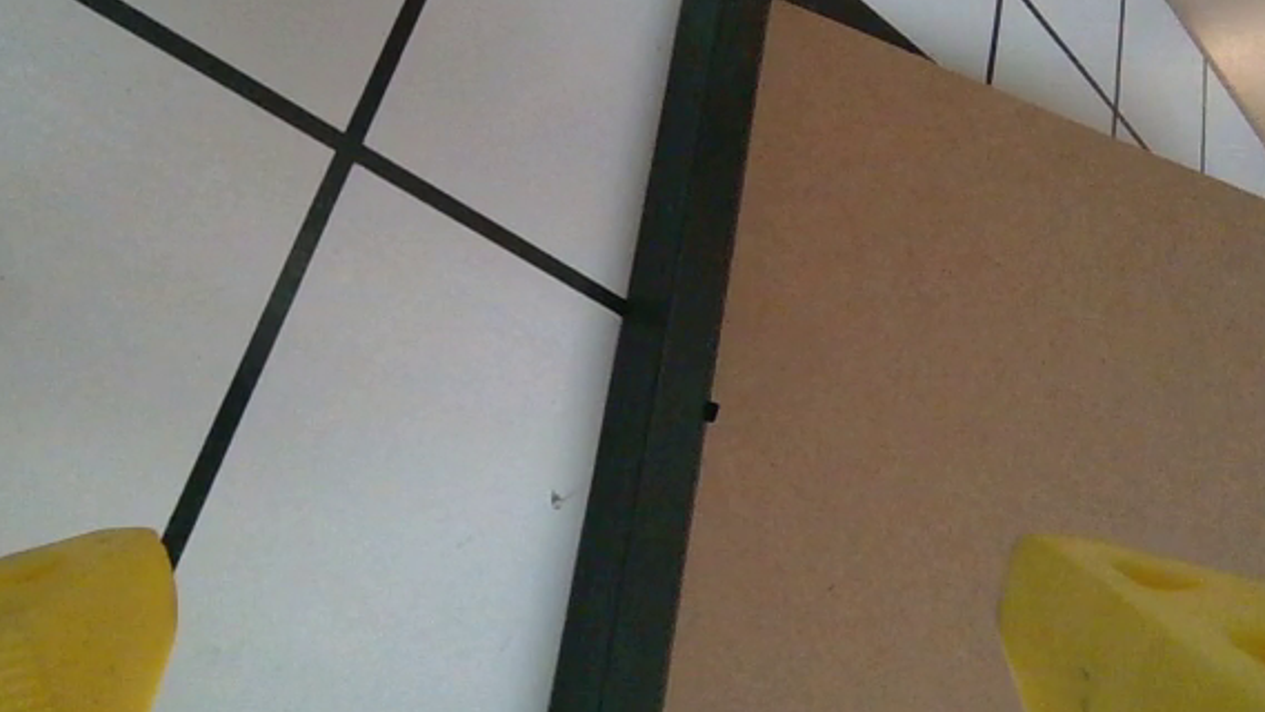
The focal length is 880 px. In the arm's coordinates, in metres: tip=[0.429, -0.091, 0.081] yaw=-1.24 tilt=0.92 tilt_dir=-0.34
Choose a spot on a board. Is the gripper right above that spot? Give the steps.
Board: at (977, 381)
Spot straight below the gripper: (318, 524)
Error right in the picture ~ 0.170 m
Error up in the picture ~ 0.029 m
Picture right, in the arm's axes = (cos(yaw), sin(yaw)) = (cos(-1.24), sin(-1.24)) = (0.325, -0.946)
Picture up, in the arm's axes = (-sin(yaw), cos(yaw)) = (0.946, 0.325)
Move = error right * picture right + error up * picture up = 0.170 * (0.325, -0.946) + 0.029 * (0.946, 0.325) = (0.083, -0.151) m
Goal = tip + move = (0.429, -0.091) + (0.083, -0.151) = (0.512, -0.242) m
Length of the move = sqrt(0.083**2 + (-0.151)**2) = 0.172 m
Lined up (within 0.02 m)? 0.172 >= 0.02, so no
